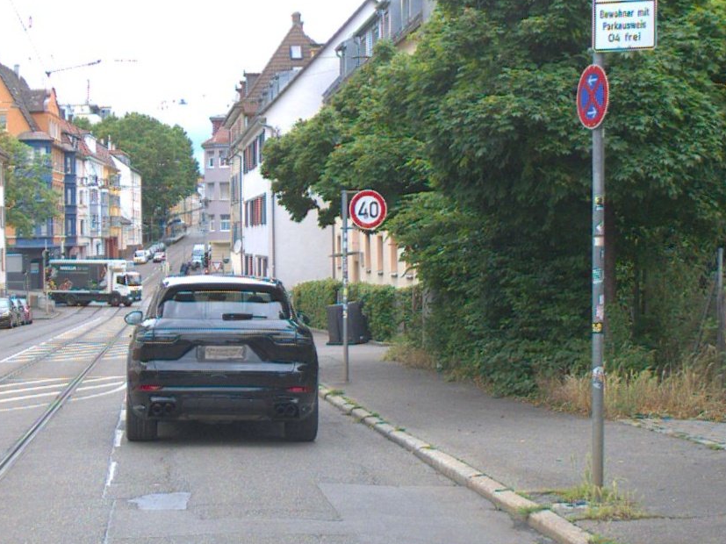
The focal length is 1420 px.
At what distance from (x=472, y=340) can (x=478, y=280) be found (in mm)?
2398

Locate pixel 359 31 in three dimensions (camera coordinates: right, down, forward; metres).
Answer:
(-0.17, -9.44, 58.58)

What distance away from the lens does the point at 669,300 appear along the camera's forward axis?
1792 cm

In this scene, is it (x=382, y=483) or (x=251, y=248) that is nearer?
(x=382, y=483)

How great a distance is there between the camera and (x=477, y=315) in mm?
20273

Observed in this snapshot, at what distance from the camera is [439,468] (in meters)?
12.6

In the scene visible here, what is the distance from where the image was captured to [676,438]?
43.6 feet

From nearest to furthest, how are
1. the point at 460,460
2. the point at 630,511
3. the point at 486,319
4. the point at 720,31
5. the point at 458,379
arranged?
the point at 630,511
the point at 460,460
the point at 720,31
the point at 486,319
the point at 458,379

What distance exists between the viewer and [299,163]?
82.4 ft

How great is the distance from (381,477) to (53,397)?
375 inches

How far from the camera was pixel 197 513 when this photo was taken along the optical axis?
31.1ft

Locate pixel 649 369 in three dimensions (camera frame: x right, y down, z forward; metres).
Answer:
(3.13, 1.03, 15.89)

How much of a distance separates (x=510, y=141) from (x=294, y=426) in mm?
4336

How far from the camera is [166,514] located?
9.49m

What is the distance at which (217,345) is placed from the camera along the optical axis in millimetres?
13449

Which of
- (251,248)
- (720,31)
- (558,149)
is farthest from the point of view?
(251,248)

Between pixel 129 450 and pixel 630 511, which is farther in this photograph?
pixel 129 450

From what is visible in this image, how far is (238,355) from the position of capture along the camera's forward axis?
13.5m

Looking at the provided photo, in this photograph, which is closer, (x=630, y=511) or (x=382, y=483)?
(x=630, y=511)

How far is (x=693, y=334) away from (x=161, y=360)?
6888 millimetres

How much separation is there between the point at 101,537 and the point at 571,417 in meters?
7.97

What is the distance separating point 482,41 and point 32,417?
23.1ft

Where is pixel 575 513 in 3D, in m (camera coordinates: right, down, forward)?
(1.39, 1.53, 9.48)
